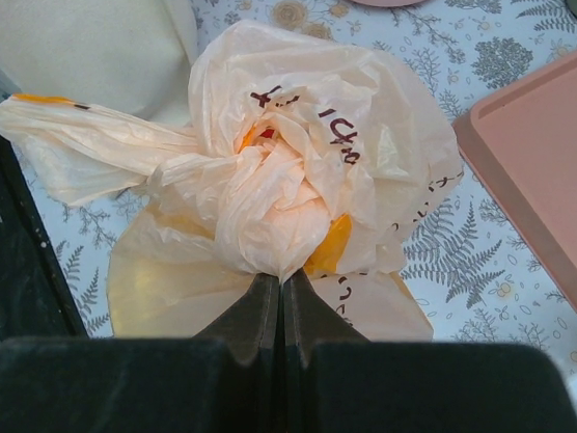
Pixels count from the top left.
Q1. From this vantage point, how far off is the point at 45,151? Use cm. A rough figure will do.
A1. 16 centimetres.

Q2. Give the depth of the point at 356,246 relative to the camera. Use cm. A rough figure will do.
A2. Approximately 14 centimetres.

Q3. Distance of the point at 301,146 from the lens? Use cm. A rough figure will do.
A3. Roughly 13 centimetres.

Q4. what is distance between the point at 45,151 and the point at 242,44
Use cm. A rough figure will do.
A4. Around 9 centimetres, point to point.

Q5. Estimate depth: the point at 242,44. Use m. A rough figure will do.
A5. It's roughly 0.15 metres from the lens.

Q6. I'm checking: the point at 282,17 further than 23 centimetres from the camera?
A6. yes

